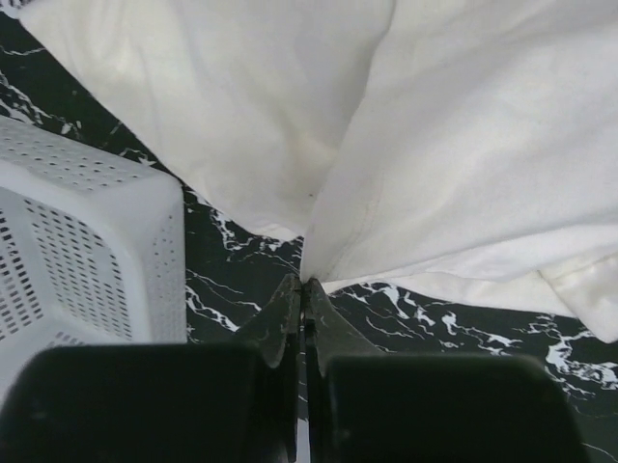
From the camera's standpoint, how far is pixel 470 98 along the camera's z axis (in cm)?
17.4

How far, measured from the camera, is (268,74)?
22.1cm

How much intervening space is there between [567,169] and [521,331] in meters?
0.14

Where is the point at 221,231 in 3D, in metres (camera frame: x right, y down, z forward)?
(-0.073, -0.003, 0.310)

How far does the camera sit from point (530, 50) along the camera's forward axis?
166 millimetres

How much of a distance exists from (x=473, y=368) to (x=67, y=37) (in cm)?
29.4

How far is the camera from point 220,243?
0.32 meters

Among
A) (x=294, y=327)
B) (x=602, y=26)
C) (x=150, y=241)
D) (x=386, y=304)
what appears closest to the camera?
(x=294, y=327)

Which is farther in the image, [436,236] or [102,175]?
[102,175]

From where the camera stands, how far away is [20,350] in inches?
17.32

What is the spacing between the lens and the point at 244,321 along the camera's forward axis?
1.198ft

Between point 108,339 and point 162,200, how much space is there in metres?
0.29

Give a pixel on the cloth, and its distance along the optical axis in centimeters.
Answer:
[416, 153], 18.0 centimeters

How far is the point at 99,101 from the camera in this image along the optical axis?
25.7 centimetres

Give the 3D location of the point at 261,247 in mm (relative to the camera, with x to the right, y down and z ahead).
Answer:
(-40, 10, 305)

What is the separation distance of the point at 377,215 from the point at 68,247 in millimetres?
347

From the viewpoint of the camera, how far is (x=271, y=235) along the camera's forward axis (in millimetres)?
279

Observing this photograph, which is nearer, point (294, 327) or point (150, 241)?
point (294, 327)
